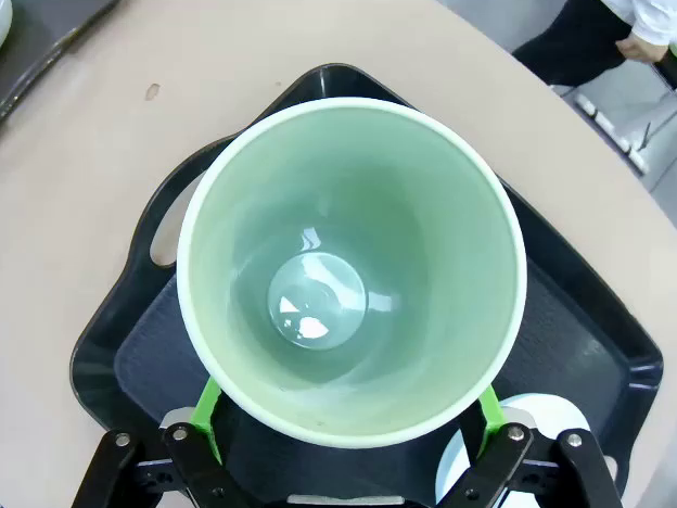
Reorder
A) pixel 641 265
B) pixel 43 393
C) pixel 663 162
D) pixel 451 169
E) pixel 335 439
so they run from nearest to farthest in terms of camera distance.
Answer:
pixel 335 439, pixel 451 169, pixel 43 393, pixel 641 265, pixel 663 162

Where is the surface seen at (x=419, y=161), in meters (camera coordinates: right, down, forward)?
(0.024, -0.028, 0.114)

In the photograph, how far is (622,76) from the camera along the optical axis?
4.045 feet

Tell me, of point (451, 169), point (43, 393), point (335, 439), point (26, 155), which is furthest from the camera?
point (26, 155)

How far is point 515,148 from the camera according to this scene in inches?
11.53

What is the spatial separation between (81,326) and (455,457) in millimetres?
259

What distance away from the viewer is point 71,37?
9.34 inches

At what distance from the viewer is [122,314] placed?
0.220 metres

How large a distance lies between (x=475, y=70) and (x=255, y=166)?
0.908 ft

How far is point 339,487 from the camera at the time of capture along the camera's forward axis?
23.0 cm

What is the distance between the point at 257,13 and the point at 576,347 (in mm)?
380

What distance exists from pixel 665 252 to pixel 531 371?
0.215 metres

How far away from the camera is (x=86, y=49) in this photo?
263 millimetres

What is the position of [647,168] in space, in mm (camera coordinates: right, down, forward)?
(1353, -383, 1325)

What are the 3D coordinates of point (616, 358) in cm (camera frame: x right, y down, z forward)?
(24.1, 9.0, 27.3)

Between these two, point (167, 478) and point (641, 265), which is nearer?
point (167, 478)

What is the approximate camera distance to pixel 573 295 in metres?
0.272

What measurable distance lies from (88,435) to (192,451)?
0.665ft

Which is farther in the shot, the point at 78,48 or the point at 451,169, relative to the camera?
the point at 78,48

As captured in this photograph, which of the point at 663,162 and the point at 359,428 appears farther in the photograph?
the point at 663,162

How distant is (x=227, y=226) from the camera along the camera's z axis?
0.380ft

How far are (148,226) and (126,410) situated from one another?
0.119 m

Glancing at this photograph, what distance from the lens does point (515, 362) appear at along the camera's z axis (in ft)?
0.856
